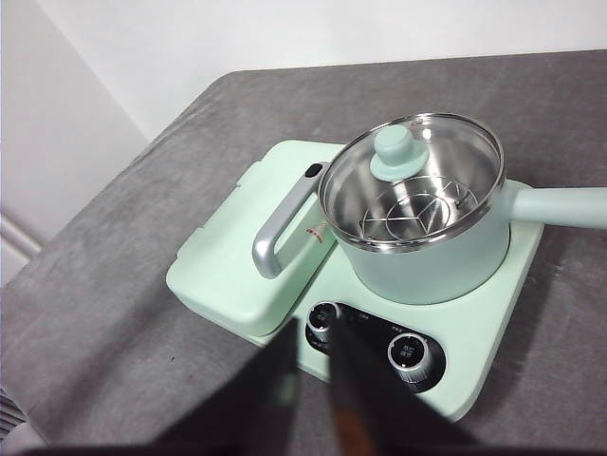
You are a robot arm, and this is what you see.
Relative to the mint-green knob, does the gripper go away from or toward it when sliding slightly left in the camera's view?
away from
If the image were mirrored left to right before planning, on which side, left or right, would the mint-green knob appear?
left
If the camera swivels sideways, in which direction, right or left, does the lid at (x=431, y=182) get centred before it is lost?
right
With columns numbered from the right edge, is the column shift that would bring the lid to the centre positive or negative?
positive
